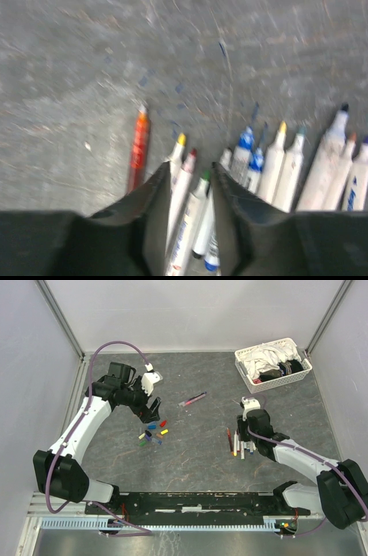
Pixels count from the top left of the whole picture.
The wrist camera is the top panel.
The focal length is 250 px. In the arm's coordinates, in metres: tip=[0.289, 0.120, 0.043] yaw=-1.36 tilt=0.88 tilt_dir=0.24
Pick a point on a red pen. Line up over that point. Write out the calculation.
Red pen: at (138, 149)
Where the gripper would land: (193, 161)
Error right in the picture ≈ -0.040 m
Error up in the picture ≈ 0.009 m
Picture right, in the arm's axes = (cos(yaw), sin(yaw)) = (cos(-1.36), sin(-1.36)) = (0.209, -0.978)
Picture up, in the arm's axes = (-sin(yaw), cos(yaw)) = (0.978, 0.209)
Move = error right * picture right + error up * picture up = -0.040 * (0.209, -0.978) + 0.009 * (0.978, 0.209) = (0.000, 0.041) m
New position = tip + move = (0.289, 0.120) + (0.000, 0.041) = (0.289, 0.161) m
Length of the move = sqrt(0.000^2 + 0.041^2) = 0.041 m
Lined up before moving (within 0.02 m)? 0.041 >= 0.02, so no
